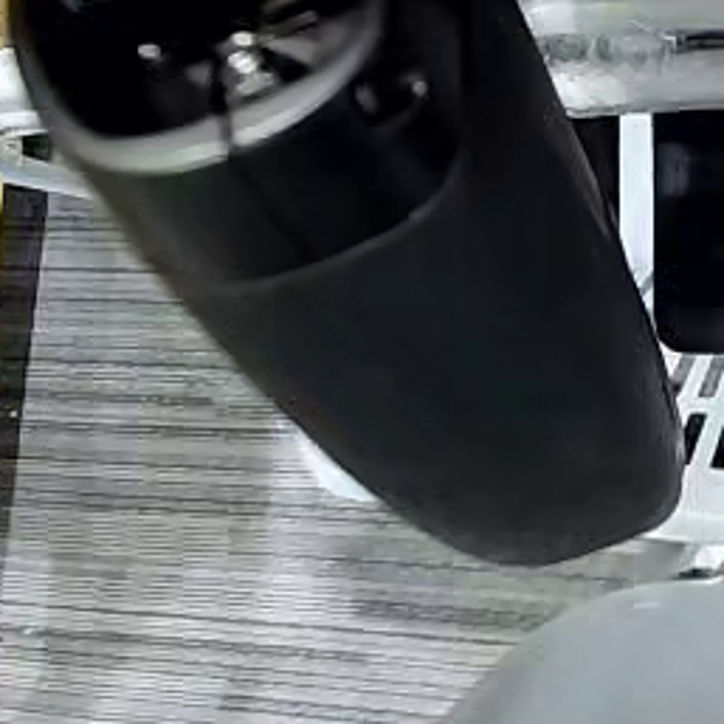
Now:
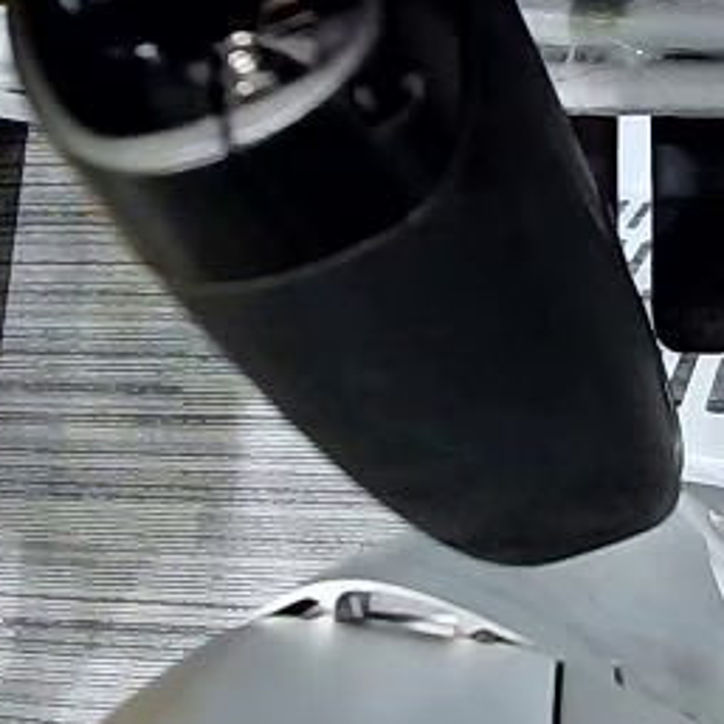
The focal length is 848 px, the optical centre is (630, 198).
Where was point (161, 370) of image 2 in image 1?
[192, 381]
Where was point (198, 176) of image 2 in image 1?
on the gripper
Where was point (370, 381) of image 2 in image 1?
on the gripper
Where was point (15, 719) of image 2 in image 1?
out of view
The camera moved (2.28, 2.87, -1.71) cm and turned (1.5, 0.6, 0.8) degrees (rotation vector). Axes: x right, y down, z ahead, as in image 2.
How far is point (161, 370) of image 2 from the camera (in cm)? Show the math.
In image 1: (192, 381)
Lens distortion: small
Corrected for the turn = (192, 381) rotated by (-1.5, -0.6, -0.8) degrees = (181, 412)
Disparity in y = 412 - 370 = 42 px
Pixels from centre = 412 - 198 = 214 px
Depth = (focal length * move down - pixels from centre * move ahead) / disparity = (848 * 2.87 - 214 * (-1.71)) / 42 = (2433.76 - (-365.94)) / 42 = 2799.7 / 42 = 66.7 cm
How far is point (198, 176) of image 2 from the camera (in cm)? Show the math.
In image 1: it moves with the camera, so can't triangulate
Estimated depth: about 4.8 cm
